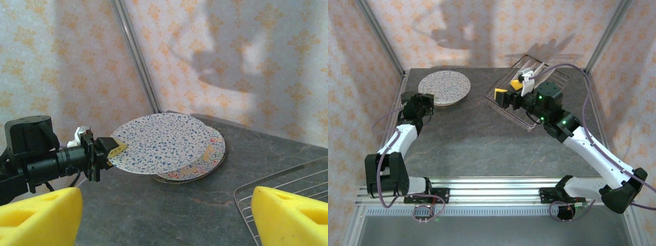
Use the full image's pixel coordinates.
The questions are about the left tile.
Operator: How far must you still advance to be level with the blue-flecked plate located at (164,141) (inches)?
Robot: 13.5 in
